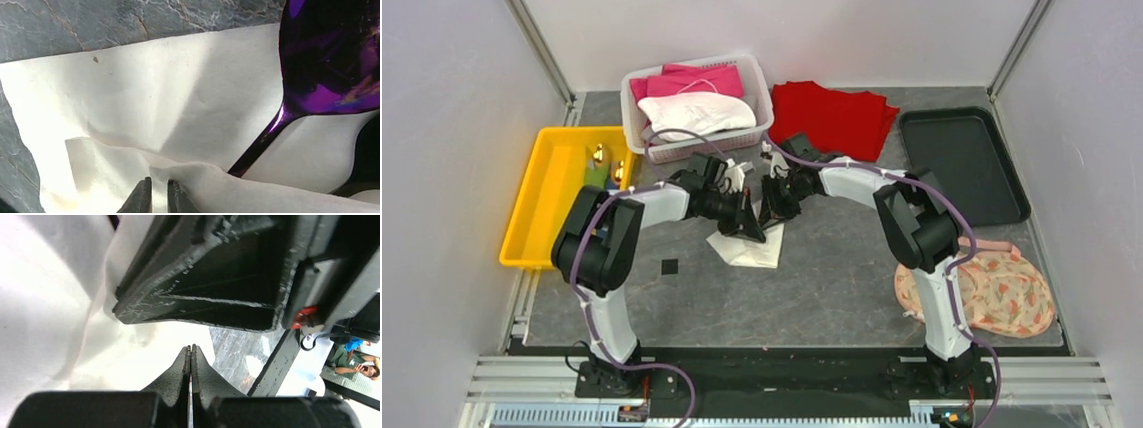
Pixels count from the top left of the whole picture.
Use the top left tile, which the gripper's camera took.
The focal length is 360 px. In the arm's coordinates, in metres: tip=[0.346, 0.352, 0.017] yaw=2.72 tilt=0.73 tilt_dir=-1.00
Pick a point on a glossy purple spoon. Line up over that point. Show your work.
Glossy purple spoon: at (371, 22)
Where the gripper would land: (162, 187)
Offset right in the picture ≈ 0.063 m
Offset up in the picture ≈ 0.075 m
Picture right, in the arm's axes = (cos(yaw), sin(yaw)) = (cos(2.72), sin(2.72)) = (-0.912, 0.409)
Picture up, in the arm's axes = (-sin(yaw), cos(yaw)) = (-0.409, -0.912)
Move = offset right × picture right + offset up × picture up = 0.063 × (-0.912, 0.409) + 0.075 × (-0.409, -0.912) = (-0.088, -0.043) m
New position = tip + move = (0.346, 0.352) + (-0.088, -0.043) = (0.258, 0.309) m
Length of the move = √((-0.088)² + (-0.043)²) = 0.098 m
Already lined up (within 0.02 m)? 0.098 ≥ 0.02, so no
